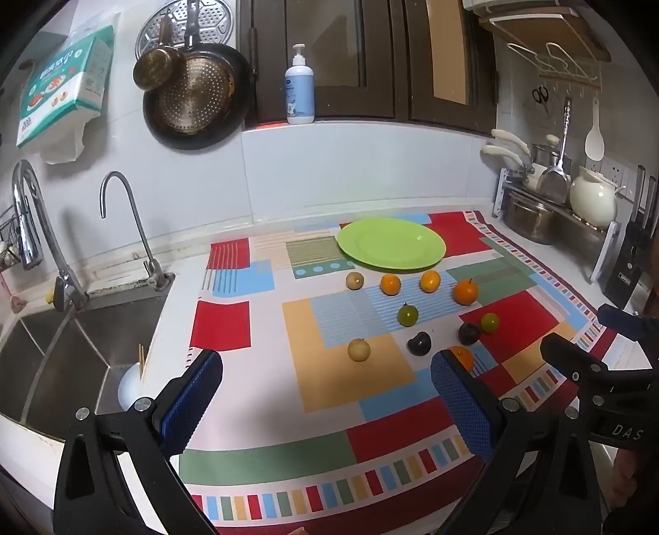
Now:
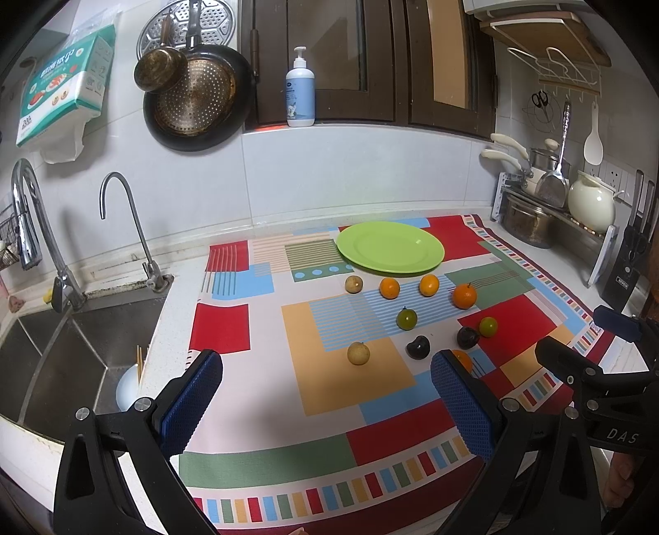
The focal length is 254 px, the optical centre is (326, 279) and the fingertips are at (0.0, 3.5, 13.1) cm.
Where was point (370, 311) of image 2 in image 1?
[371, 307]
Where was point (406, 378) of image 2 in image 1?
[406, 374]
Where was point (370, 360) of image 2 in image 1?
[371, 357]
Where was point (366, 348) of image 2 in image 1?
[367, 345]
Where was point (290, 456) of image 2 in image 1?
[290, 453]
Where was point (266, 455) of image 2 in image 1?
[266, 452]
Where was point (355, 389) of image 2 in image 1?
[355, 385]
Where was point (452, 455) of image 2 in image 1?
[453, 453]
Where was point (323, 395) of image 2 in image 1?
[323, 391]
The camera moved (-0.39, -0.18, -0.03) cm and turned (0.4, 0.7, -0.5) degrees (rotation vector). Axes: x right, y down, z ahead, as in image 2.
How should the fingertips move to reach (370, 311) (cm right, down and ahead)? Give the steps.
Same point in image 1: (371, 307)
Lens distortion: small
Without the rotation = (371, 307) rotated by (-0.4, -0.7, 0.5) degrees = (368, 309)
Disparity in x = 368 - 370 = -2 px, too small to triangulate
Estimated depth ~ 36.2 cm
Right of the camera = (x - centre x) * depth / focal length = (370 - 326) * 36.2 / 254 = 6.3 cm
Down from the camera = (y - centre y) * depth / focal length = (311 - 279) * 36.2 / 254 = 4.6 cm
From the fingertips = (right, down, depth) - fingertips = (6.3, 4.6, 36.2) - (0.0, 3.5, 13.1) = (6.3, 1.1, 23.1) cm
Between the fingers? no
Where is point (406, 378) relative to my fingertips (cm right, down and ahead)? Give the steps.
Same point in image 1: (406, 374)
Lens distortion: small
Without the rotation = (406, 374) rotated by (-0.4, -0.7, 0.5) degrees = (402, 376)
Disparity in x = 402 - 406 = -4 px, too small to triangulate
Estimated depth ~ 26.3 cm
Right of the camera ~ 9.0 cm
Down from the camera ~ 11.3 cm
From the fingertips = (right, down, depth) - fingertips = (9.0, 11.3, 26.3) - (0.0, 3.5, 13.1) = (9.0, 7.8, 13.2) cm
Between the fingers? no
